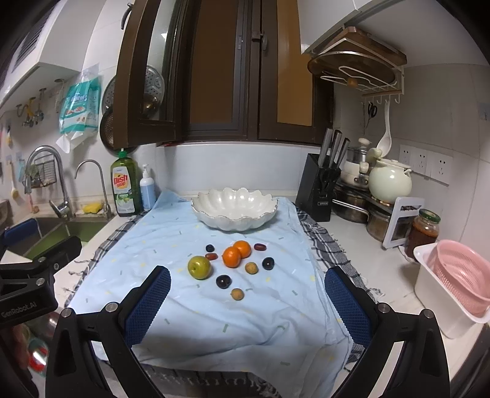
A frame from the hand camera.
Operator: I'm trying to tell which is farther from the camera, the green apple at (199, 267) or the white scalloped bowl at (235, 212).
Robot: Ranking the green apple at (199, 267) and the white scalloped bowl at (235, 212) by depth, the farther comes out as the white scalloped bowl.
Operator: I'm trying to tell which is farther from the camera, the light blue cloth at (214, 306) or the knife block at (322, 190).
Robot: Ranking the light blue cloth at (214, 306) and the knife block at (322, 190) by depth, the farther comes out as the knife block.
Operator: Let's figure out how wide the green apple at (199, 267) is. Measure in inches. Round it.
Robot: The real-world width of the green apple at (199, 267) is close to 2 inches.
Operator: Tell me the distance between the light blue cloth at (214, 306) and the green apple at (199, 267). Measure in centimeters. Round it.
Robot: From the light blue cloth at (214, 306) to the green apple at (199, 267) it is 9 centimeters.
